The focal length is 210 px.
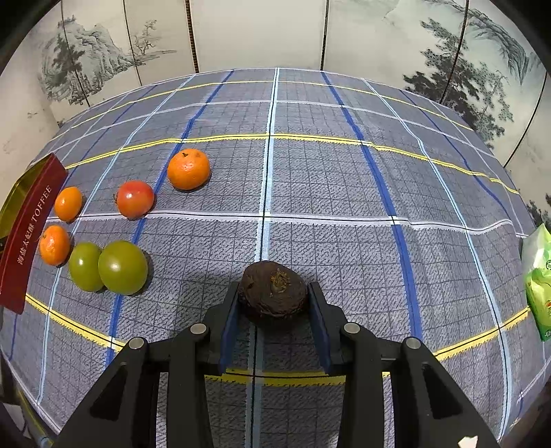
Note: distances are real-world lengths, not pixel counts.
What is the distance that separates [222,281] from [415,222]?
0.162 meters

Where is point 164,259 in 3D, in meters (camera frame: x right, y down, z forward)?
(-0.080, 0.018, 0.139)

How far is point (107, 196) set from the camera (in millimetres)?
174

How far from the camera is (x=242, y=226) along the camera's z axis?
0.153m

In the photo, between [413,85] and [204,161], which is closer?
[204,161]

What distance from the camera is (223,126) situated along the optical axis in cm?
22.8

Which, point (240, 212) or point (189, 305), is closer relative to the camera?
point (189, 305)

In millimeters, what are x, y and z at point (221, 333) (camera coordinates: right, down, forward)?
(-21, 39, 76)

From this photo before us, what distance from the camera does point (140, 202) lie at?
14.5cm

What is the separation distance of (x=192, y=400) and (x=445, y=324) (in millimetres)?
164

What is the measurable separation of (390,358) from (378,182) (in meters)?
0.161

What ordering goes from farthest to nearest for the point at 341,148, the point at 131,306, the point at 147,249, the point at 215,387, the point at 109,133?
the point at 109,133 → the point at 341,148 → the point at 147,249 → the point at 131,306 → the point at 215,387

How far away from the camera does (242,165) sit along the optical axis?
189 mm

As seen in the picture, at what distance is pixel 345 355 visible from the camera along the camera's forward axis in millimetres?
66

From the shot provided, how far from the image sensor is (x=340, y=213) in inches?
6.26

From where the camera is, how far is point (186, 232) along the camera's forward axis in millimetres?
150

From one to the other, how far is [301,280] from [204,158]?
0.125 m

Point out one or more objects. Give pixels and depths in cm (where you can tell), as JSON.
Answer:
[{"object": "green bag", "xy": [539, 286]}, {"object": "checked cloth", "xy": [344, 192], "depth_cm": 17.1}]
